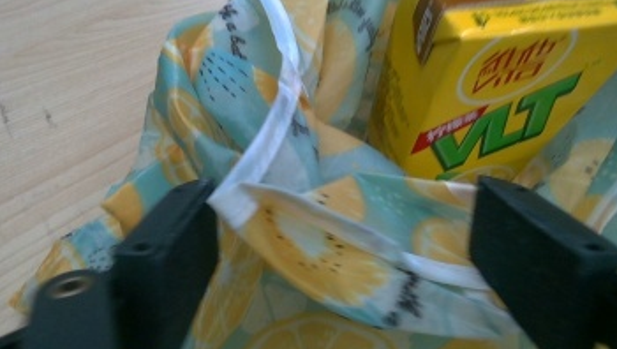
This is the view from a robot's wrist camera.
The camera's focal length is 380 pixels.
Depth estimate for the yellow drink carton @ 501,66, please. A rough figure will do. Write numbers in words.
Twelve centimetres
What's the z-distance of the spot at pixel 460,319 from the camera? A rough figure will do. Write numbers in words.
Ten centimetres
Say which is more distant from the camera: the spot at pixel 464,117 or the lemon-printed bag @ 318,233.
The spot at pixel 464,117
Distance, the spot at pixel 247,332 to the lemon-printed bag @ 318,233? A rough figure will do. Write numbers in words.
Seven centimetres
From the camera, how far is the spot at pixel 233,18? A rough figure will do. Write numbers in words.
Twelve centimetres
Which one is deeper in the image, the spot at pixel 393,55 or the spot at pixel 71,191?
The spot at pixel 71,191
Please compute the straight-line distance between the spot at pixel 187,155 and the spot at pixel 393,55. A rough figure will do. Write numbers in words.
Eight centimetres
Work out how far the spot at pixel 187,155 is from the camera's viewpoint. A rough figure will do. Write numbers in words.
Thirteen centimetres
